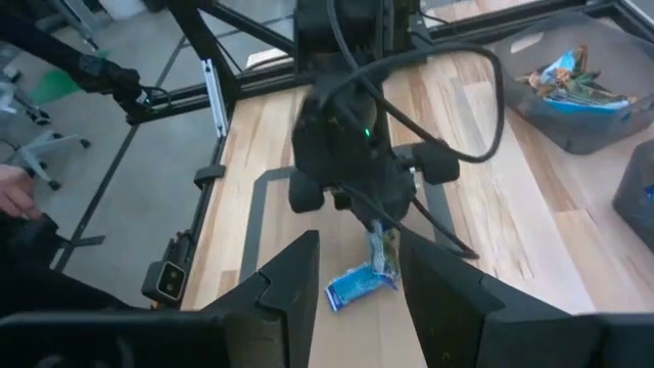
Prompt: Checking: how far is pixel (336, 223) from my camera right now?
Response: 0.477 meters

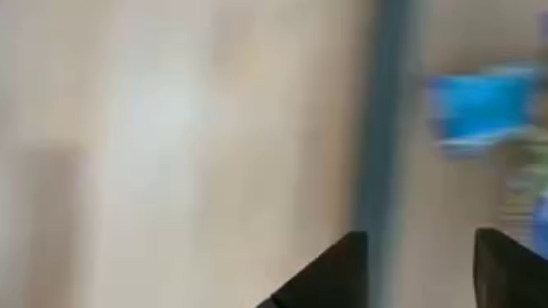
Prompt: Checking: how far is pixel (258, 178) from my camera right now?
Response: 0.258 meters

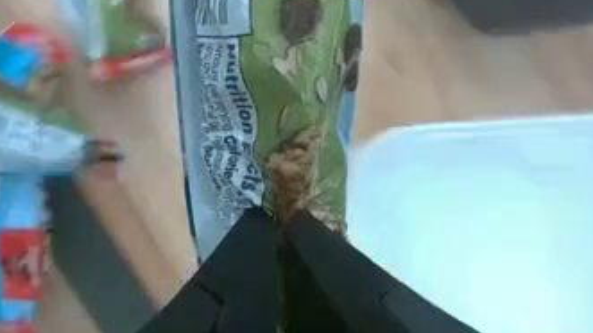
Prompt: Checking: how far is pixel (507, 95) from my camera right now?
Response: 0.307 meters

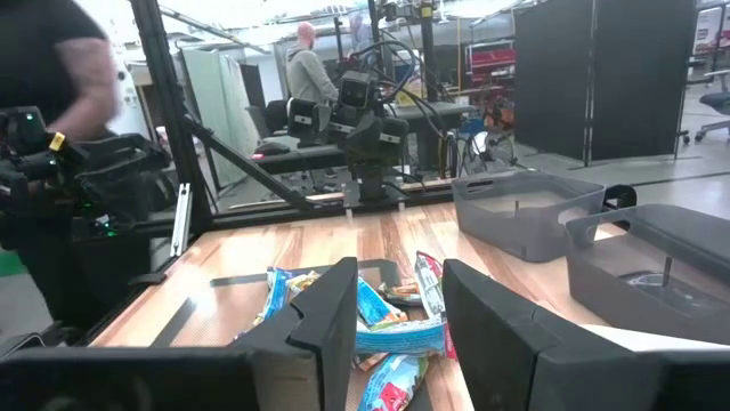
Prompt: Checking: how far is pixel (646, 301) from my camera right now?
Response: 0.309 meters

